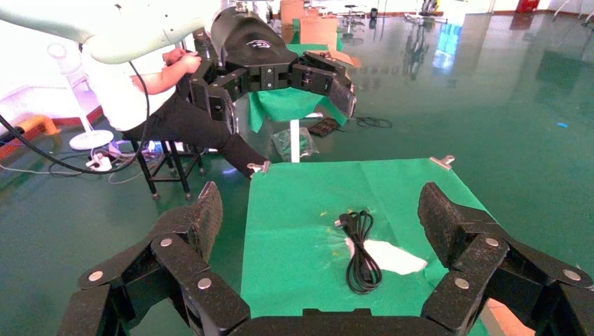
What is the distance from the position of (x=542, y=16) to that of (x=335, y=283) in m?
8.348

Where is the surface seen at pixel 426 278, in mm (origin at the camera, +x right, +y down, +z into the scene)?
(249, 210, 594)

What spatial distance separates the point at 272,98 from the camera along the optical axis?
177.6 centimetres

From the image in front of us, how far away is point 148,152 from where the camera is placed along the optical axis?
86.93 inches

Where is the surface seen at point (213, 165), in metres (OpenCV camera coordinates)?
(-0.637, -0.044, 2.272)

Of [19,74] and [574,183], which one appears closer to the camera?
[574,183]

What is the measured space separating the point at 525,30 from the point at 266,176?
21.375 feet

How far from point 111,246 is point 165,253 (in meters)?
1.837

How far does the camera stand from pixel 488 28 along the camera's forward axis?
215.34 inches

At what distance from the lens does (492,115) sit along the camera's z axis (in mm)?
2831

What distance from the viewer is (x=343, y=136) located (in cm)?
253.4

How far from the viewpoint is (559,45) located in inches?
183.55

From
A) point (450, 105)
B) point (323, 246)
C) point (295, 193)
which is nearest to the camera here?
point (323, 246)

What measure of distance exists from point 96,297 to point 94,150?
8.753 ft

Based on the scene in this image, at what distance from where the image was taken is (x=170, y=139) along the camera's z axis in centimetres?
159.6

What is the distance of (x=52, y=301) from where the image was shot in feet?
4.446

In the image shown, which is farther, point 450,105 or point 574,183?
point 450,105

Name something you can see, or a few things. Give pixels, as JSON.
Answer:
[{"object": "thick glossy black power cord", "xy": [361, 251]}]
